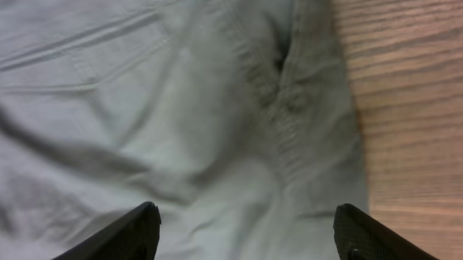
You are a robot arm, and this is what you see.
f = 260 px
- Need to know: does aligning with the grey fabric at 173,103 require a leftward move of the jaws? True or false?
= True.
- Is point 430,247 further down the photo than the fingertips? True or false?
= True.
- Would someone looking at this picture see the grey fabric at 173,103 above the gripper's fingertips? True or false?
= True.
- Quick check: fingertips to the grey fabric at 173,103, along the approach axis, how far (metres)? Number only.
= 0.101
